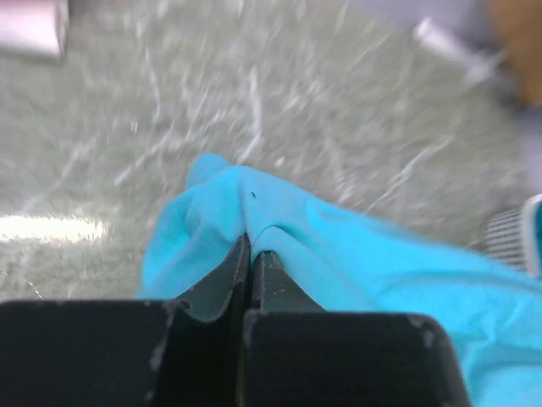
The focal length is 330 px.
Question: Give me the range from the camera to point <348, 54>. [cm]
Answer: 51.6

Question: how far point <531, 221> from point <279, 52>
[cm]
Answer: 47.0

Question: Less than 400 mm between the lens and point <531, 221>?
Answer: Nope.

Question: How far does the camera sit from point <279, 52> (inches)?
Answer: 18.0

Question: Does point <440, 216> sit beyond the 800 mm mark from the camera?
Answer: Nope.

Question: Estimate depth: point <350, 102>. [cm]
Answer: 50.1

